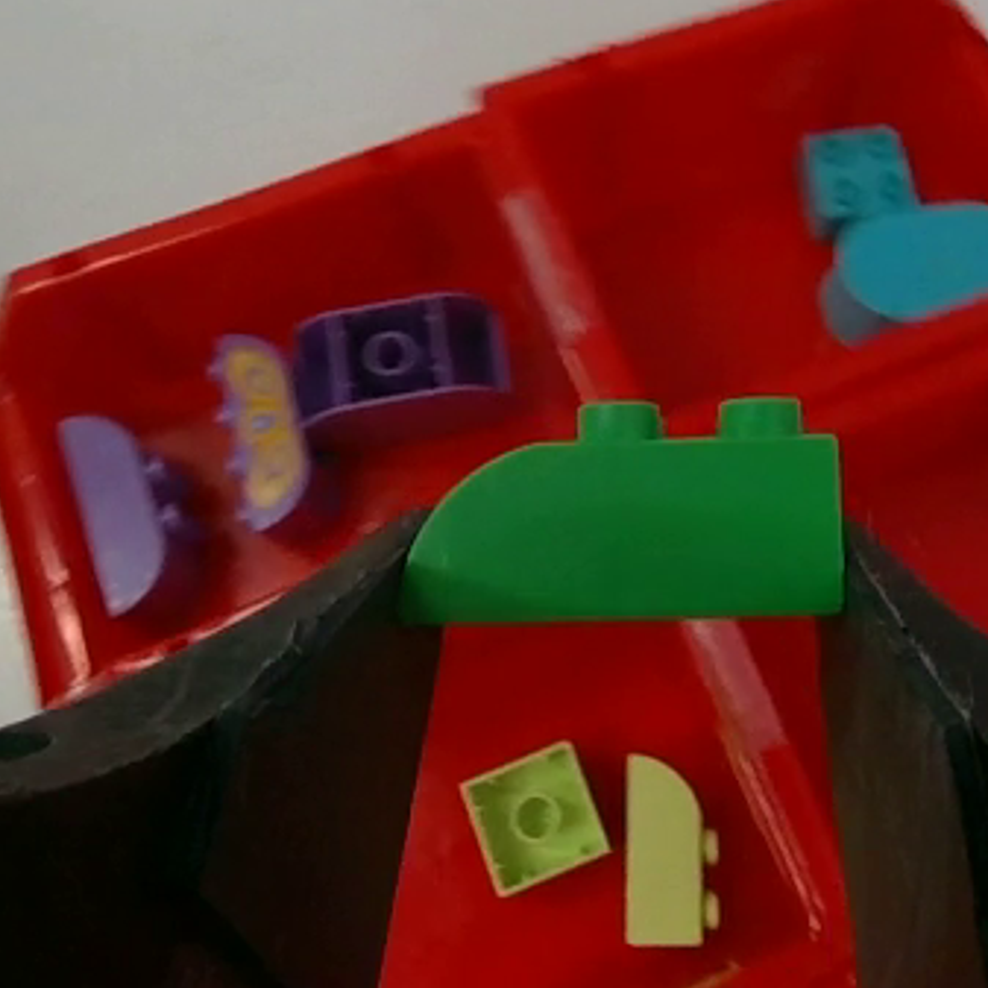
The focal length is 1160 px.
Which one, the green lego at (617, 523) or the purple brick at (400, 367), is not the rightmost of the two?
=> The purple brick.
After mirroring the image left-to-right, would the pale yellow lego at (666, 842) sit to the left or right of the purple brick at (400, 367)?
=> Left.
Looking at a transparency of this image from the side where it reads correctly, is the pale yellow lego at (666, 842) to the right or left?
=> Right.
With +z pointing forward from the camera, does the pale yellow lego at (666, 842) have the lesser z coordinate compared with the green lego at (617, 523)?
=> No.
